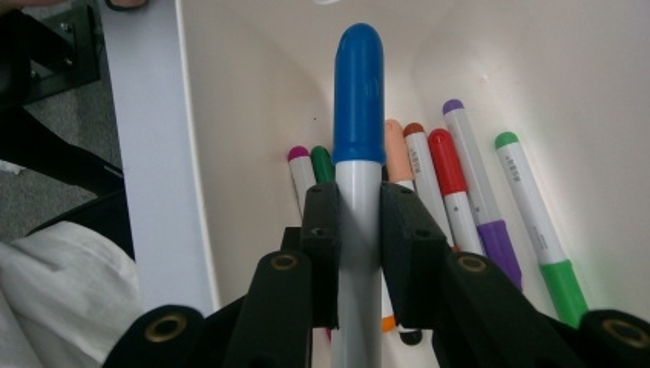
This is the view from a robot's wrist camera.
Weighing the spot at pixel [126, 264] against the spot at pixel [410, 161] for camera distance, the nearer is the spot at pixel [410, 161].
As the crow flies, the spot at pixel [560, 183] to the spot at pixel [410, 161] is 4 in.
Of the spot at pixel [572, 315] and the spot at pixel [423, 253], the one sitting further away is the spot at pixel [572, 315].
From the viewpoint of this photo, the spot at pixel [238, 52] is 6 in away.
